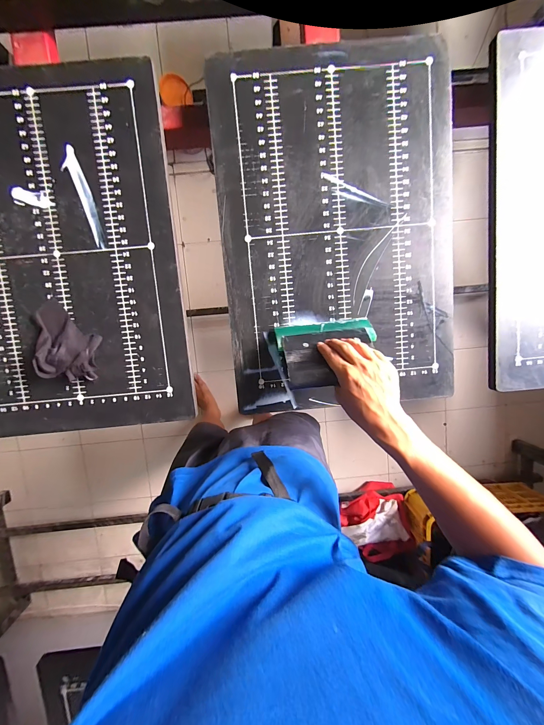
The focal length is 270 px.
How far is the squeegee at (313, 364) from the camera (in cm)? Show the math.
Endpoints: (277, 351), (376, 341)
True size ≈ 15.9 cm
Size in pixels = √((376 − 277)² + (351 − 341)²) = 100 px
Distance = focal length × true size / size in pixels = 270 × 15.9 / 100 = 42.9 cm
